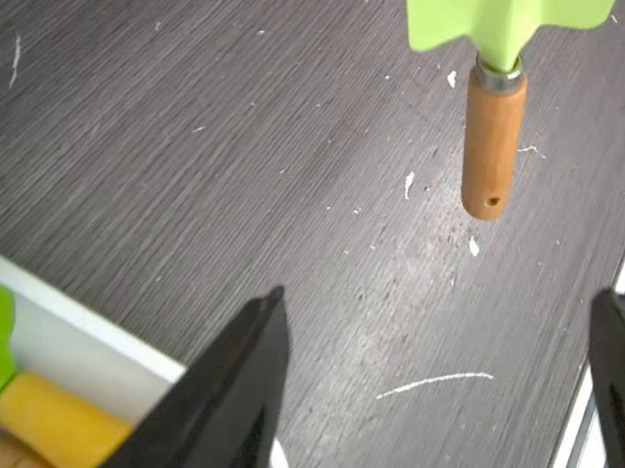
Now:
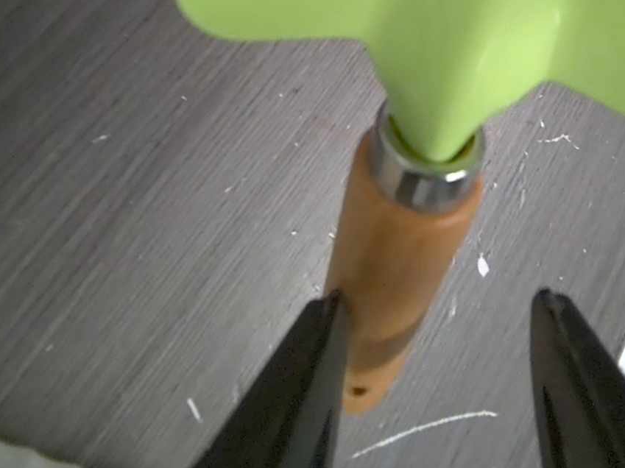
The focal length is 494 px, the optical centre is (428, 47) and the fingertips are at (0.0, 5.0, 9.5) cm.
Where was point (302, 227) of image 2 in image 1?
[334, 203]
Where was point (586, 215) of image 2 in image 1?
[556, 212]
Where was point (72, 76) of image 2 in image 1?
[182, 86]
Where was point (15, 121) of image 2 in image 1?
[146, 114]
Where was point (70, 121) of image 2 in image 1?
[180, 116]
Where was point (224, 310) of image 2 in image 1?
[279, 263]
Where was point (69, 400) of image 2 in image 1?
[171, 320]
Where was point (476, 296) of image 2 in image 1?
[470, 272]
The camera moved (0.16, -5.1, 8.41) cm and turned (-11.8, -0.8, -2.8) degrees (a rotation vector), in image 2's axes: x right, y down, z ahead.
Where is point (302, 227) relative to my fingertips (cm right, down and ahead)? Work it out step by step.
Match in image 1: (334, 203)
Lens distortion: small
With the camera's turn undone = (334, 203) rotated by (11.8, 0.8, 2.8) degrees = (340, 92)
Disparity in y = 92 − 227 = -135 px
Pixels from centre = 92 − 47 = 45 px
Depth = (focal length × move down − pixels from centre × move ahead) ÷ disparity = (494 × (-5.1) − 45 × 8.41) ÷ (-135) = (-2519.4 − 378.45) ÷ (-135) = -2897.85 ÷ (-135) = 21.5 cm
Right of the camera ≈ -5.5 cm
Down from the camera ≈ 7.3 cm
From the fingertips = (right, down, depth) − fingertips = (-5.5, 7.3, 21.5) − (0.0, 5.0, 9.5) = (-5.5, 2.3, 12.0) cm
If I closed now, would that point be between the fingertips? no
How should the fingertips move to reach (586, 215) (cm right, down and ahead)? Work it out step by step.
Match in image 1: (556, 212)
Lens distortion: small
With the camera's turn undone = (556, 212) rotated by (11.8, 0.8, 2.8) degrees = (552, 111)
Disparity in y = 111 − 215 = -104 px
Pixels from centre = 111 − 47 = 64 px
Depth = (focal length × move down − pixels from centre × move ahead) ÷ disparity = (494 × (-5.1) − 64 × 8.41) ÷ (-104) = (-2519.4 − 538.24) ÷ (-104) = -3057.64 ÷ (-104) = 29.4 cm
Right of the camera ≈ 9.4 cm
Down from the camera ≈ 9.4 cm
From the fingertips = (right, down, depth) − fingertips = (9.4, 9.4, 29.4) − (0.0, 5.0, 9.5) = (9.4, 4.4, 19.9) cm
If I closed now, would that point be between the fingertips? no
